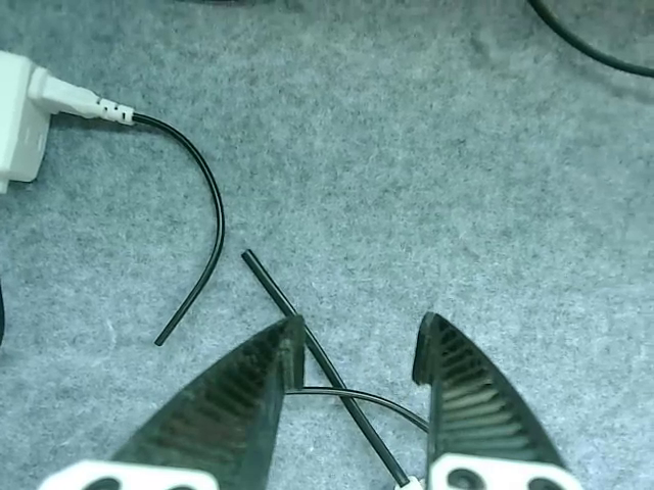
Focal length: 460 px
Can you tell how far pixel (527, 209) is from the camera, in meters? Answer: Looks like 0.222 m.
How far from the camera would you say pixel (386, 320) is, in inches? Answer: 8.7 in or so.
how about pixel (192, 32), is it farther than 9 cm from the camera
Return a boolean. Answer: True
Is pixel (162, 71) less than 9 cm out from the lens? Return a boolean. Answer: False
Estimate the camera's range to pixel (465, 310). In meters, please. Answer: That's 0.223 m.
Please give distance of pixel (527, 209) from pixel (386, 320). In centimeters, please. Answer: I'd say 8.6 cm.
